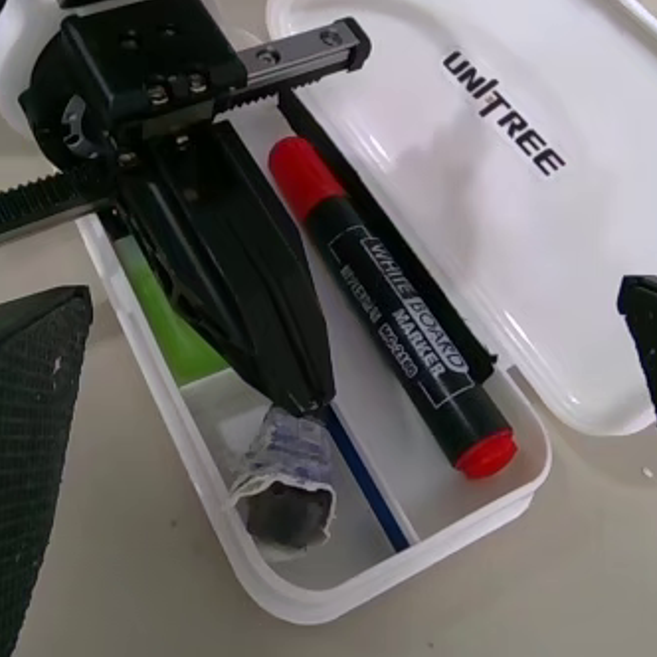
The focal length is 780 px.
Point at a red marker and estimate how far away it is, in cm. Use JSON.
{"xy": [390, 311], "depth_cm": 22.2}
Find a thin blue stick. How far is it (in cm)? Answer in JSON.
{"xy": [357, 469], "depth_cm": 20.4}
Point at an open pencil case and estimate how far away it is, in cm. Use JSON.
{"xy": [606, 167], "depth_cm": 20.9}
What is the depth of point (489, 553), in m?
0.203
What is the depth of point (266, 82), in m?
0.192
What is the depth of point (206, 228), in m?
0.172
